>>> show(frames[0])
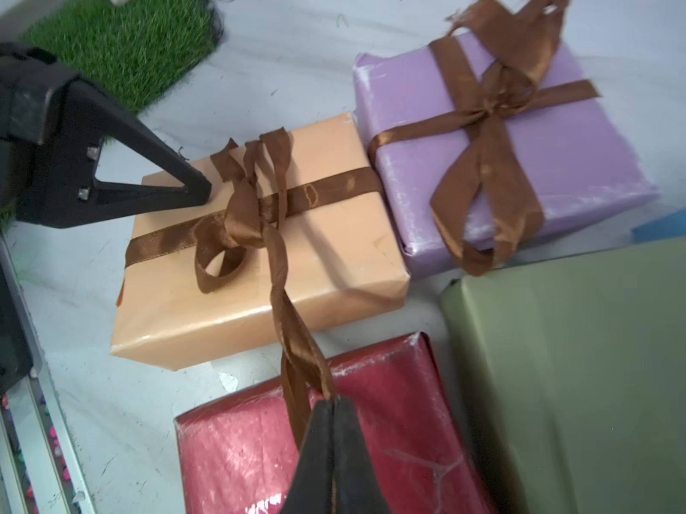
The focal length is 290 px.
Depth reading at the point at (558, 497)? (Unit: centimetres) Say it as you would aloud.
Thirteen centimetres
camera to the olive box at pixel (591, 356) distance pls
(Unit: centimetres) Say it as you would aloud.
Fifteen centimetres
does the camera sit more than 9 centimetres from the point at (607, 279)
Yes
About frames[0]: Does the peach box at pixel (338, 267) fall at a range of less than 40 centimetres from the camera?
Yes
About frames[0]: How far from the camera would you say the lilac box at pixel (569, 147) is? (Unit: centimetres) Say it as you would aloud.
Seventeen centimetres
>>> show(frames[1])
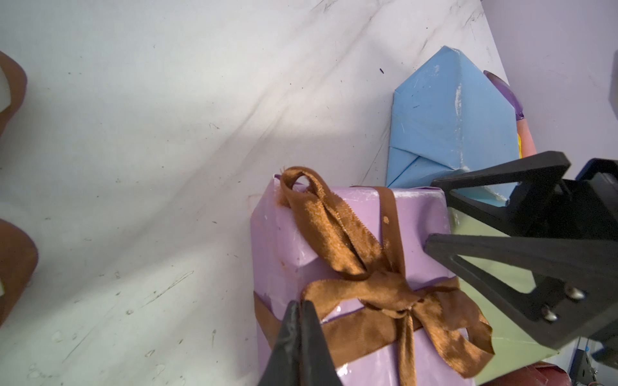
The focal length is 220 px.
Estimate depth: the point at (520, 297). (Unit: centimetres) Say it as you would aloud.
Thirteen centimetres
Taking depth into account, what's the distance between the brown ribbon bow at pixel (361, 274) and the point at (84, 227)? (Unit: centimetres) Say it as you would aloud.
Sixteen centimetres
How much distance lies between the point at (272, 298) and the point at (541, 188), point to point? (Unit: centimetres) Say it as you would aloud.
Twenty centimetres
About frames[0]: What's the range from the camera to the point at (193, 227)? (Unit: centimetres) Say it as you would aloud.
Eighteen centimetres
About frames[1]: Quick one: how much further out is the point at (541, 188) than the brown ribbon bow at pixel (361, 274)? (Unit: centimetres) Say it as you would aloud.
Four centimetres
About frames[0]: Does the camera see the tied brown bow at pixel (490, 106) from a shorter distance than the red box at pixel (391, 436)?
No
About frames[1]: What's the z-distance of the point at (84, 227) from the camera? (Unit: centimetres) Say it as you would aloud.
Thirteen centimetres
